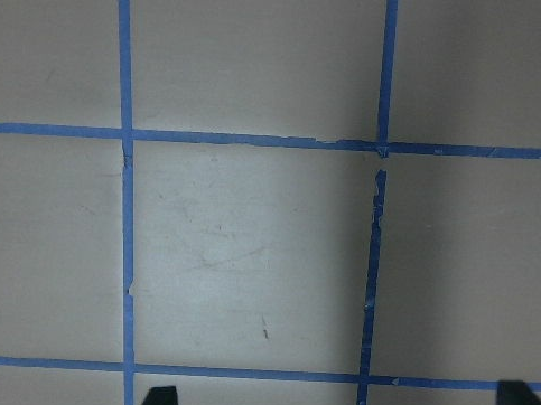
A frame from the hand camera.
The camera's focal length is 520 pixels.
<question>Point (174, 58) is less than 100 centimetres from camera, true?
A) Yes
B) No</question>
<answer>A)</answer>
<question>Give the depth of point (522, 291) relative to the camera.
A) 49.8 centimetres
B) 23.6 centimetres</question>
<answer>A)</answer>
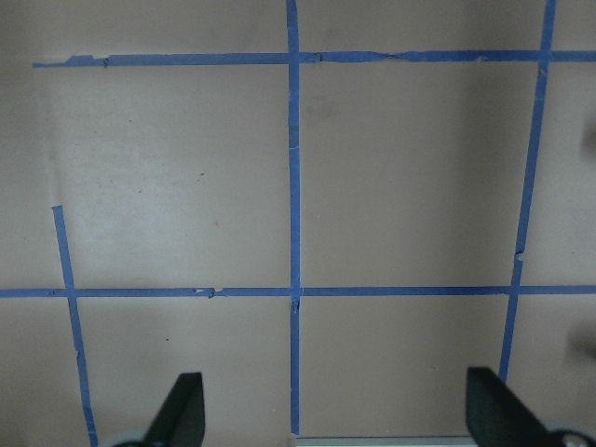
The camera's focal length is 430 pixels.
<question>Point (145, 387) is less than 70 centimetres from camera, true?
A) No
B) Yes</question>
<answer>B)</answer>
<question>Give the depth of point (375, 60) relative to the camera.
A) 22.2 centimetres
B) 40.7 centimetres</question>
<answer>B)</answer>
